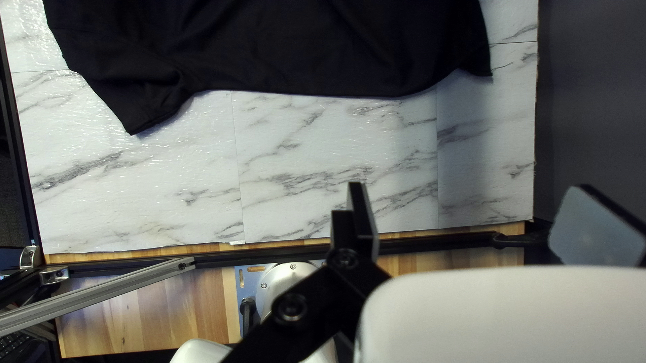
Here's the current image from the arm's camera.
The distance between the lens and the spot at pixel (399, 142) is 55 centimeters.
The distance between the lens and the spot at pixel (102, 239) is 55 centimeters.
The distance between the lens and the spot at pixel (464, 133) is 55 centimeters.
The distance between the lens and the spot at pixel (497, 253) is 59 centimeters.
The distance between the lens and the spot at pixel (461, 41) is 52 centimeters.
